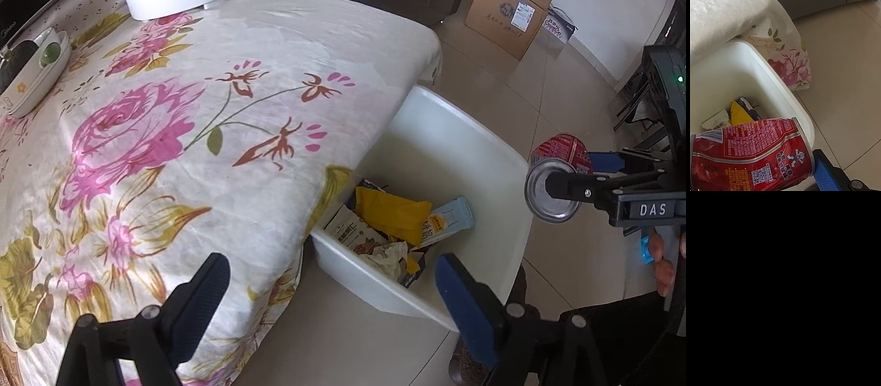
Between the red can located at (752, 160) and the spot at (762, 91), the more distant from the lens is the spot at (762, 91).
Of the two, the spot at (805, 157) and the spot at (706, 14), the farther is the spot at (706, 14).
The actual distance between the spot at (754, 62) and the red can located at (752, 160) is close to 0.192 m.
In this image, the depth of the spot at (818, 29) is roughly 0.618 m.
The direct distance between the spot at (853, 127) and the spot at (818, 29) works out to 0.397 m.
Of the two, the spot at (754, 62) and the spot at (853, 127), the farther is the spot at (853, 127).
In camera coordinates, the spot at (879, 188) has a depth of 0.399 m.
